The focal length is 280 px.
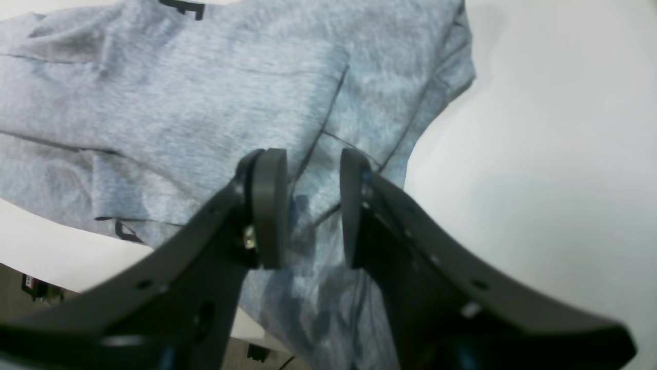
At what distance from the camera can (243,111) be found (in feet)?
0.526

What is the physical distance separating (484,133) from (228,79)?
0.161 meters

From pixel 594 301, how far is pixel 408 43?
0.617 feet

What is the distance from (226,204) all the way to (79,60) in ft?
0.651

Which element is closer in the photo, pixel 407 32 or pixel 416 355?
pixel 416 355

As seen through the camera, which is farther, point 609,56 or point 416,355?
point 609,56

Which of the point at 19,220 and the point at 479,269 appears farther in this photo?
the point at 19,220

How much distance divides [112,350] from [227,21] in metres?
0.192

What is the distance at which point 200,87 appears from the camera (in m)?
0.172

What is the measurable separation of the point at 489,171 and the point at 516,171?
1.5 cm

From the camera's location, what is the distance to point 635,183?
0.164 meters

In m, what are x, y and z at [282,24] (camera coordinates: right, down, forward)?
(-0.028, -0.098, 0.172)

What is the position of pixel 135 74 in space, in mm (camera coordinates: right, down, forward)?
(-127, -73, 184)

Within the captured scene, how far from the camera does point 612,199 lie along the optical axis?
16.5cm

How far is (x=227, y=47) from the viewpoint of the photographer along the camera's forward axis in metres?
0.176

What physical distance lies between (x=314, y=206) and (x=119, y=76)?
6.25 inches

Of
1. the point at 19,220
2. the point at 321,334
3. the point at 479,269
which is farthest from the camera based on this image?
the point at 19,220

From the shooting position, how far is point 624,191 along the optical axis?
0.165m

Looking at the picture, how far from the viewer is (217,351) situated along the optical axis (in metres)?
0.081

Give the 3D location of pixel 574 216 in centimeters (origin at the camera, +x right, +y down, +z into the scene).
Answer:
(14.8, 1.8, 16.8)

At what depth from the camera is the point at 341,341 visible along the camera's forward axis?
15.3cm

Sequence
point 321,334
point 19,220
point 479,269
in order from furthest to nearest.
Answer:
1. point 19,220
2. point 321,334
3. point 479,269

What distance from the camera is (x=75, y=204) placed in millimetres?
192
